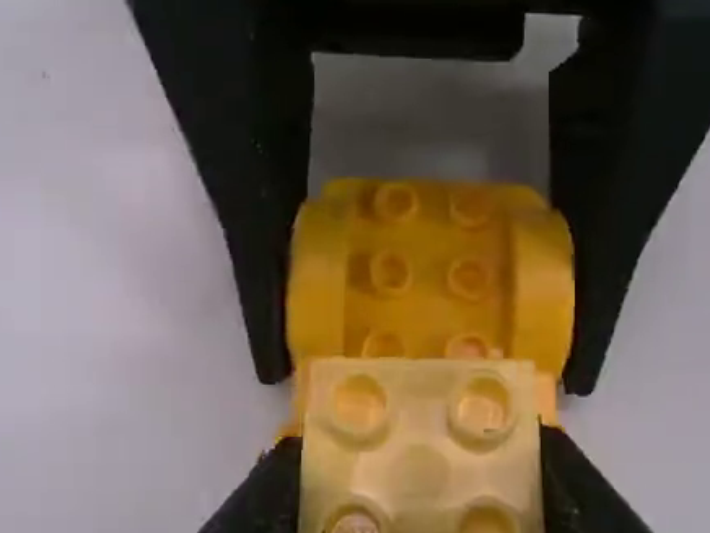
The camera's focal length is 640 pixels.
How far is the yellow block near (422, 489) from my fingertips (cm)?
1.4
